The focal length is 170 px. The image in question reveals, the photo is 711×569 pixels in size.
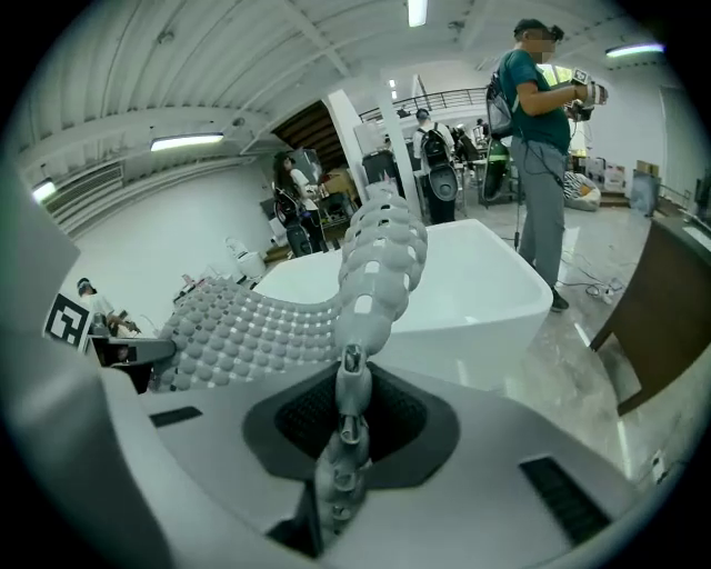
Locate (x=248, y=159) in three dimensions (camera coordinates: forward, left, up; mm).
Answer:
(3129, 2641, 2942)

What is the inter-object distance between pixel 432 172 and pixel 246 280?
3.915 meters

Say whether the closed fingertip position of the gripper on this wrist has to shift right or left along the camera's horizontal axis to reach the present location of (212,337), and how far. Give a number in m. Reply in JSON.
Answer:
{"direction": "left", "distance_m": 0.253}

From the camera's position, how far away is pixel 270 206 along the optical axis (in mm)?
3991

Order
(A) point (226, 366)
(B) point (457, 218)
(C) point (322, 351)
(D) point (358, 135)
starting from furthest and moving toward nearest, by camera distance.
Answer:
(D) point (358, 135), (B) point (457, 218), (C) point (322, 351), (A) point (226, 366)

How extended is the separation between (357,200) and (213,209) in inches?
121.64

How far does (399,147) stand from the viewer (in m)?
2.298

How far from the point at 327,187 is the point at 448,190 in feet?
6.710

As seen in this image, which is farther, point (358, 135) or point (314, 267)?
point (358, 135)

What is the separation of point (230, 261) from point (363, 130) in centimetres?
430.7

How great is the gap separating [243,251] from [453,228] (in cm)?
392.8

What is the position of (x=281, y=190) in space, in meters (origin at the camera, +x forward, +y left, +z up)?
(1.510, 0.769, 0.918)

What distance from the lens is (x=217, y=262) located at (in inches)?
111.49

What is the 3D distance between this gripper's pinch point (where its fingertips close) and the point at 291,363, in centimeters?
23.8

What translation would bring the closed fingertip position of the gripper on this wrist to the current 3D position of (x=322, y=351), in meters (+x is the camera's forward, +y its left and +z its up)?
(0.215, 0.063, -0.091)

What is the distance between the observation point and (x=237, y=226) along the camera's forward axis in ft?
10.859

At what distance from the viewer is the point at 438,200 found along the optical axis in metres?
2.072

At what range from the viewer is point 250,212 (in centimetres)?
364.1

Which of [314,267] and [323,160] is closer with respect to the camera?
[314,267]

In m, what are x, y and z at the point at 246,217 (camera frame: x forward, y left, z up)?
(3.525, 2.708, 1.546)

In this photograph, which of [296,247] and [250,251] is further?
[250,251]

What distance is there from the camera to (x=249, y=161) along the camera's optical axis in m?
3.244

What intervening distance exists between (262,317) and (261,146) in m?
4.708

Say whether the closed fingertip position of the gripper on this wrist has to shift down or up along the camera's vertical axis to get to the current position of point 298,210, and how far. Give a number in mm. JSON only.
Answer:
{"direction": "up", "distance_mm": 793}

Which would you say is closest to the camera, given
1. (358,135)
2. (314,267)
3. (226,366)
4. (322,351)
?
(226,366)

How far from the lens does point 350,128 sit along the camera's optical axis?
2.971 m

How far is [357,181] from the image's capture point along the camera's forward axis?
3.041 metres
